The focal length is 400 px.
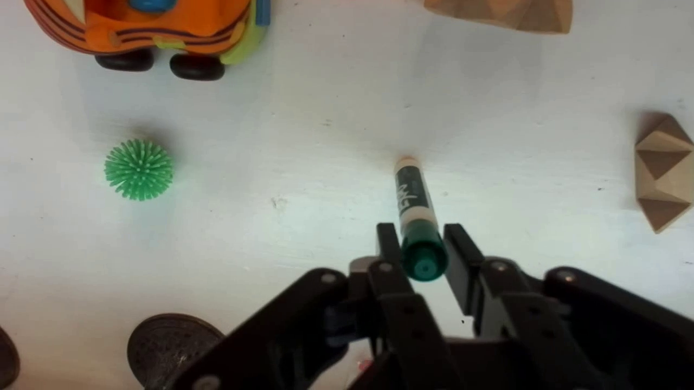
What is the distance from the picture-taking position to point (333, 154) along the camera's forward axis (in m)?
0.254

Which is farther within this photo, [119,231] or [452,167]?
[119,231]

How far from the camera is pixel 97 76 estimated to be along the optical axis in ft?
0.814

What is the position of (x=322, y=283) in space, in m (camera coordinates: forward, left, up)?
(0.117, 0.008, -0.025)

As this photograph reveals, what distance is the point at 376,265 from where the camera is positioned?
129 mm

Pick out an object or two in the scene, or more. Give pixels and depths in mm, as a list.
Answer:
- spiky green ball (139, 169): 236 mm

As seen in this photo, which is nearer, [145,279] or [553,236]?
[553,236]

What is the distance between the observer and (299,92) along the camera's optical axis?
0.242 meters

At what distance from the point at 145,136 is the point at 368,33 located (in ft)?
0.518

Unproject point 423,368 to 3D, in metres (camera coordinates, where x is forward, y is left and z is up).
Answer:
(0.077, -0.014, -0.033)

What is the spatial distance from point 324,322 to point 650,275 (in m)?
0.257

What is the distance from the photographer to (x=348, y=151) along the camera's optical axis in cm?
25.2

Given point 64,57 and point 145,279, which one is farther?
point 145,279

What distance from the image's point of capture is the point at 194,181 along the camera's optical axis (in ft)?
0.879

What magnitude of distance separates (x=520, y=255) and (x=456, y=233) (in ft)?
0.450

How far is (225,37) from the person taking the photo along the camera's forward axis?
19.1 centimetres

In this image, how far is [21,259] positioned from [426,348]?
1.137ft

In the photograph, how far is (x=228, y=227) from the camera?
27.8cm
